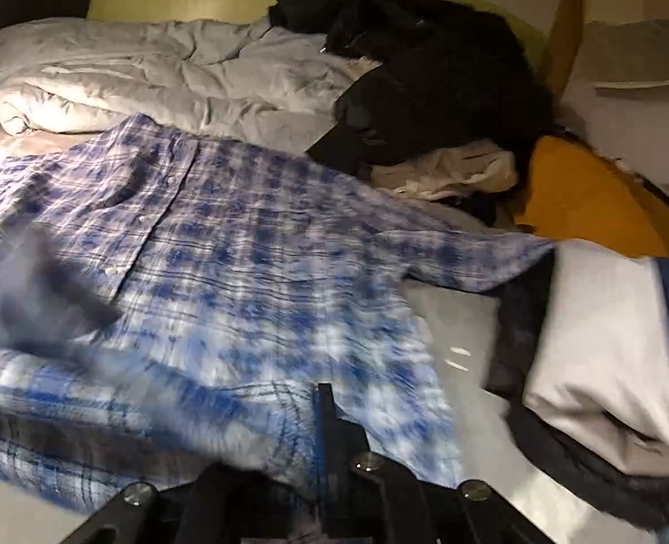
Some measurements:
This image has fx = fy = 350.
**Question:** If I'm looking through this camera, how far away is the surface at <330, 337>? [centimeters] A rough figure will do. Leave out the unit.
**Answer:** 28

**Question:** depth check: the surface at <580, 322> vs the surface at <477, 188>, which is farther
**Answer:** surface at <477, 188>

**Question:** how far apart the surface at <537, 263> and the surface at <580, 322>
[centimeters] A rough figure will do. Leave out the unit.
**Answer:** 16

